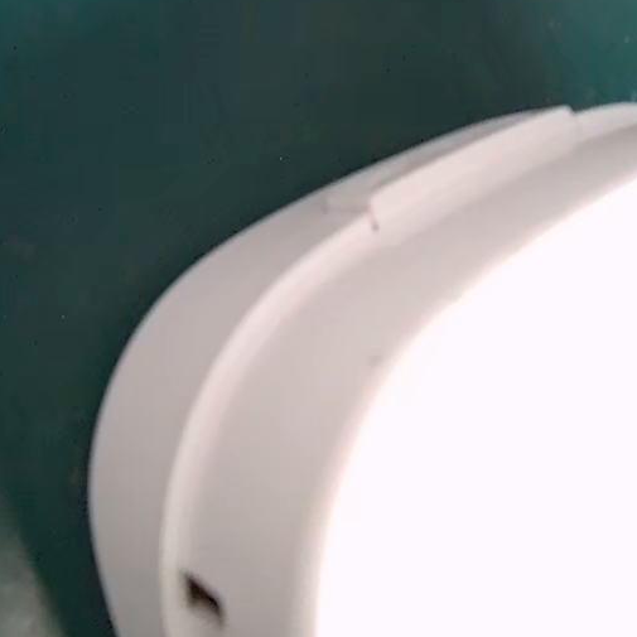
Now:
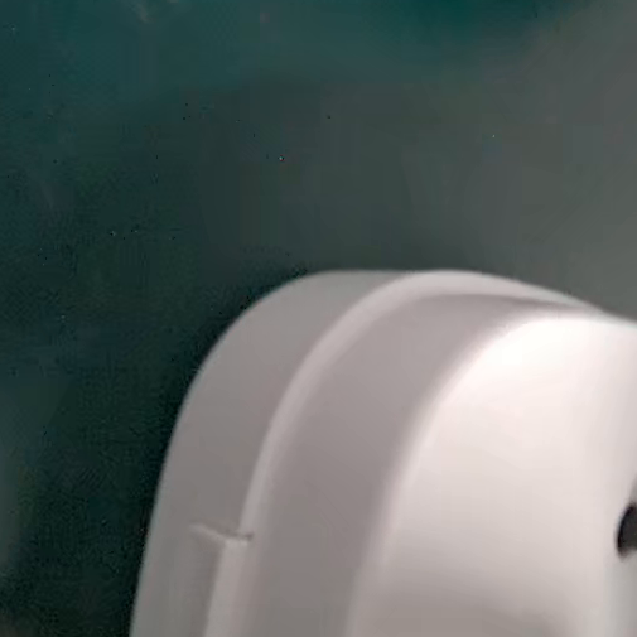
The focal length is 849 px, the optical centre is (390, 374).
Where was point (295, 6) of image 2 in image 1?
out of view
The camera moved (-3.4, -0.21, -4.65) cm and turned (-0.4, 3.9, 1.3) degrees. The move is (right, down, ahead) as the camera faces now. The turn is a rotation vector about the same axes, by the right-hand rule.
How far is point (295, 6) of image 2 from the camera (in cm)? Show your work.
In image 1: out of view, so can't triangulate
Depth ≈ 10.6 cm
